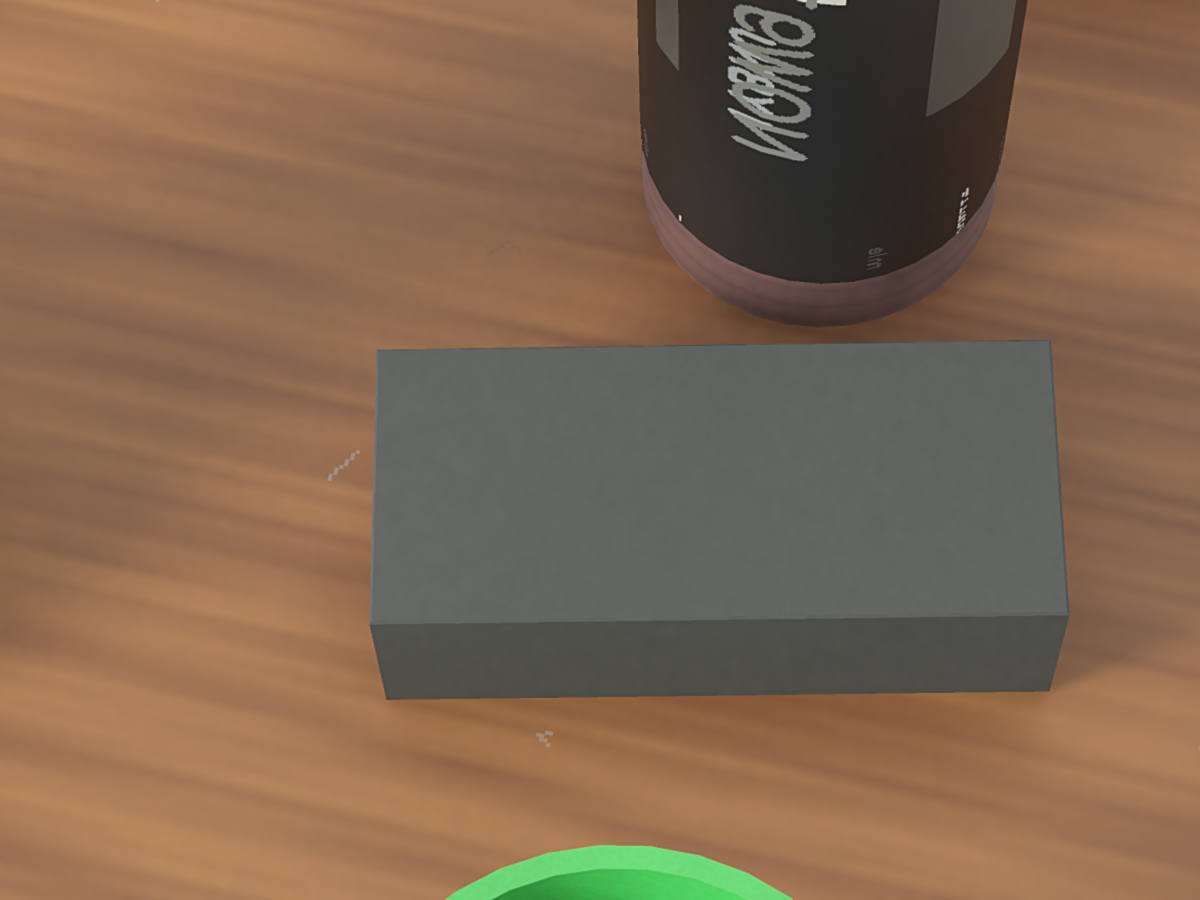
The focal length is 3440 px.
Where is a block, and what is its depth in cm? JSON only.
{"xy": [717, 520], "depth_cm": 50.0}
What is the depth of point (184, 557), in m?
0.534
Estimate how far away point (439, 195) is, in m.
0.560
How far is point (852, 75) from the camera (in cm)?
47.8
